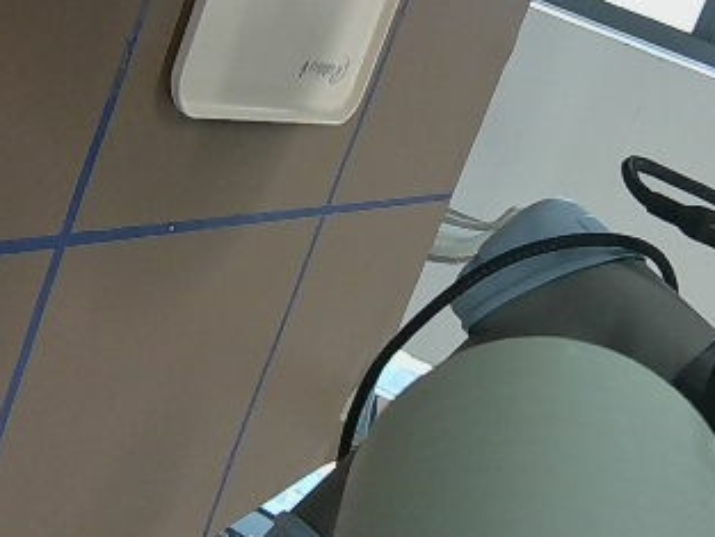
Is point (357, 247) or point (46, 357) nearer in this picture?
point (46, 357)

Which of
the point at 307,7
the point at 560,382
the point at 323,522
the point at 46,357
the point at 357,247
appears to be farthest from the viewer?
the point at 357,247

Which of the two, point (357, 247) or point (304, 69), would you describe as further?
point (357, 247)

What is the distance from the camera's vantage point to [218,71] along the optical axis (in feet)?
2.587

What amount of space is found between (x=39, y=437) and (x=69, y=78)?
0.296 metres

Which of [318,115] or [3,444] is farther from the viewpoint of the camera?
[318,115]

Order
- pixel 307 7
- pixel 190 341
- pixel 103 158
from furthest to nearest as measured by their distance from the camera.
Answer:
pixel 190 341 → pixel 307 7 → pixel 103 158

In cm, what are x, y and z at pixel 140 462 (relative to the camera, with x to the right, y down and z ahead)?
(-19.4, 17.3, 98.1)

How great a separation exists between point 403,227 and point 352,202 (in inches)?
7.67

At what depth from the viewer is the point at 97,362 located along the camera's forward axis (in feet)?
2.747

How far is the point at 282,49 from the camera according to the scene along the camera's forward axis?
2.808ft

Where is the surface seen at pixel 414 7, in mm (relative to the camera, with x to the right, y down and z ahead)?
(57, -262, 1051)

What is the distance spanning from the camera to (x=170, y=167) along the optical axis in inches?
31.53

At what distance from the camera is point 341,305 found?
1.248 metres

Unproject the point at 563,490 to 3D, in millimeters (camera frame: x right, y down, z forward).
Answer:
(33, 36, 173)

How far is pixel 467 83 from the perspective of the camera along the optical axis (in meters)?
1.290

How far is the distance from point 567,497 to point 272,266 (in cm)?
87.3

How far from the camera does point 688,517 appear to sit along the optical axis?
18.5 cm

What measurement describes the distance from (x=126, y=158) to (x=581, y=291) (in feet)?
1.340

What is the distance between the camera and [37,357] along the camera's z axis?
0.764 meters

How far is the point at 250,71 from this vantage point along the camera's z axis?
828 mm

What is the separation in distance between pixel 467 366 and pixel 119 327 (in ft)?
2.160

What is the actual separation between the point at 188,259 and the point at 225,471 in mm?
362
